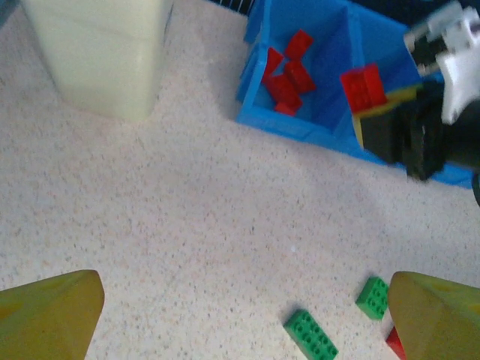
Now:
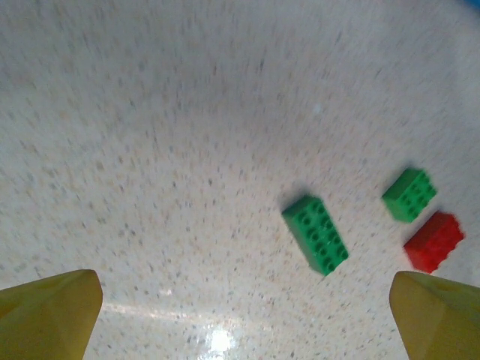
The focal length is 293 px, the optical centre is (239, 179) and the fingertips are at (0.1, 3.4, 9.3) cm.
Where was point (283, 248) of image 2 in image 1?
[289, 353]
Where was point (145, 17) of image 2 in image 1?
[183, 217]
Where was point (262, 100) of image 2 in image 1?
[256, 250]
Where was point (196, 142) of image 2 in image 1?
[220, 284]
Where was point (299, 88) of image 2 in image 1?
[279, 238]
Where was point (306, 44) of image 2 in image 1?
[278, 211]
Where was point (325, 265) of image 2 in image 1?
out of view
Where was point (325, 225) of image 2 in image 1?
[313, 330]
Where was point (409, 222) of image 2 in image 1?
[380, 319]
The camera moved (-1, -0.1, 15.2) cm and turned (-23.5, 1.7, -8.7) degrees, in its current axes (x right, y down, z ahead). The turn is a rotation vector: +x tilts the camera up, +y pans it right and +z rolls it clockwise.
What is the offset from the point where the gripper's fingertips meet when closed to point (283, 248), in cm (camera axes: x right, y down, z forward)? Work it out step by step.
In image 1: (289, 353)
Lens distortion: small, but there's too little parallax to triangulate reliably
Depth ~ 25.4 cm
Right of the camera = (x - centre x) * depth / focal length = (283 - 239) * 25.4 / 293 = 3.8 cm
Down from the camera = (y - centre y) * depth / focal length = (248 - 179) * 25.4 / 293 = 6.0 cm
Offset = (right, down, depth) - fingertips = (3.8, 6.0, 25.4) - (0.1, 3.4, 9.3) = (3.7, 2.6, 16.1) cm
Between the fingers? no
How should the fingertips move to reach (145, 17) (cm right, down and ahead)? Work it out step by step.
In image 1: (183, 217)
Lens distortion: small
Without the rotation = (183, 217) rotated by (23.5, -1.7, 8.7) degrees = (176, 84)
Shift in y = 84 - 17 = 67 px
Pixels from centre = 84 - 179 = -95 px
Depth = (focal length * move down - pixels from centre * move ahead) / shift = (293 * (-0.1) - (-95) * 15.2) / 67 = (-29.3 - (-1444)) / 67 = 1414.7 / 67 = 21.1 cm
Right of the camera ~ -6.9 cm
Down from the camera ~ -11.9 cm
Offset = (right, down, depth) - fingertips = (-6.9, -11.9, 21.1) - (0.1, 3.4, 9.3) = (-7.0, -15.3, 11.8) cm
Between the fingers? no
